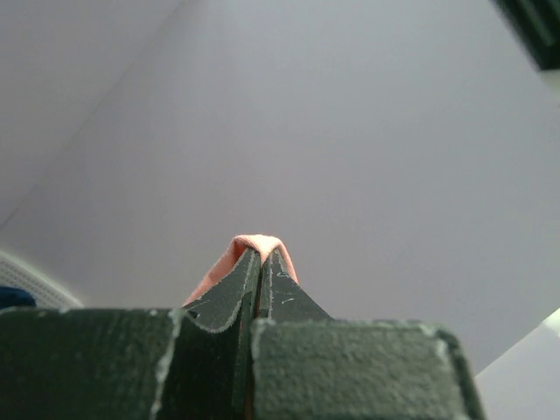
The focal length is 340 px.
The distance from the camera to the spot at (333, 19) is 67.9 centimeters.
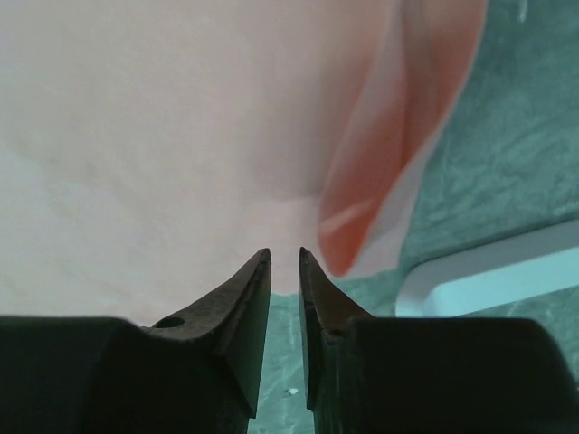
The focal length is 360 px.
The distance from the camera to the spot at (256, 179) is 16.9 centimeters.
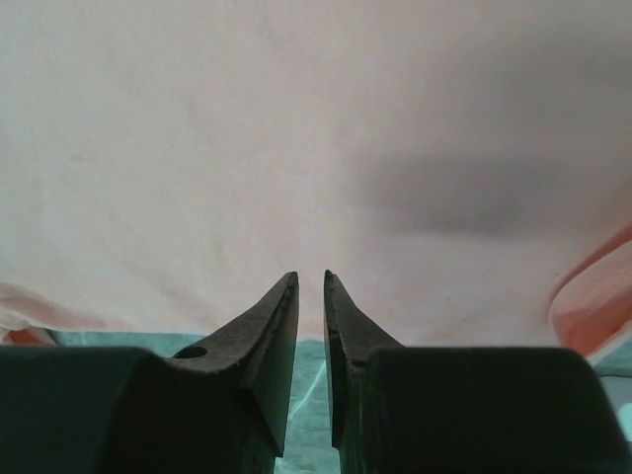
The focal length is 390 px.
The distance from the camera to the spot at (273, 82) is 17.6 centimeters.
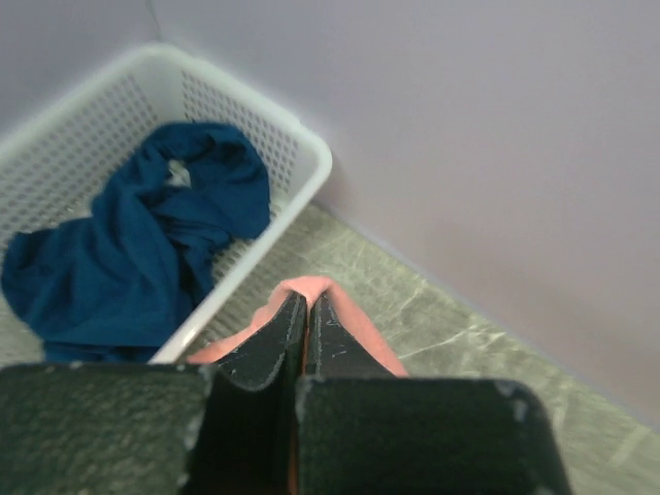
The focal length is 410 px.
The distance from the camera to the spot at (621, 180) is 25.2 centimeters.
